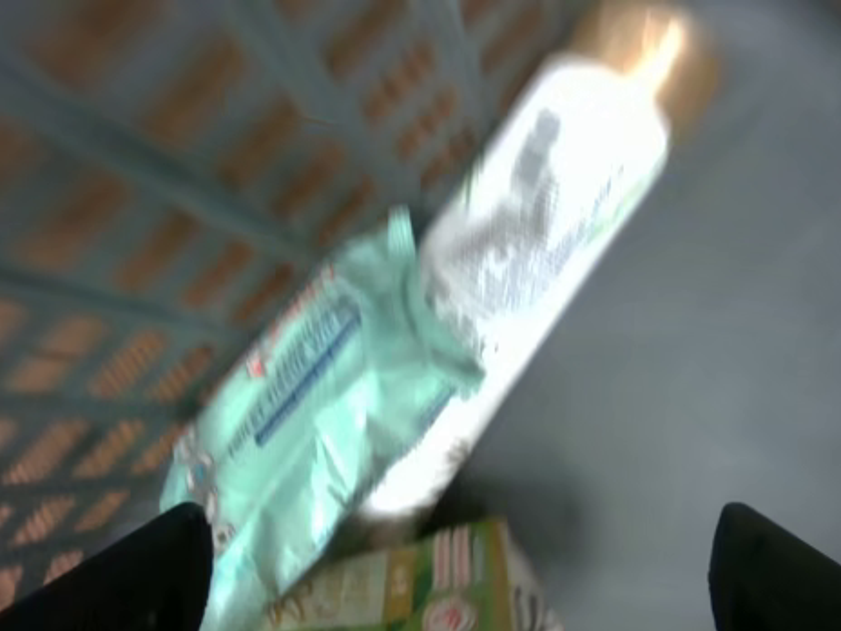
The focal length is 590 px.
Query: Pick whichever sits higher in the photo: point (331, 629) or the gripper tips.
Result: the gripper tips
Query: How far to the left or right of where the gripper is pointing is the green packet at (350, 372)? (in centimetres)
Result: left: 2.8 centimetres
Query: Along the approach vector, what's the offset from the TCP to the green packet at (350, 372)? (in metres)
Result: 0.073 metres
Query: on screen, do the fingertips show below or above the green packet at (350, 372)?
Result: below
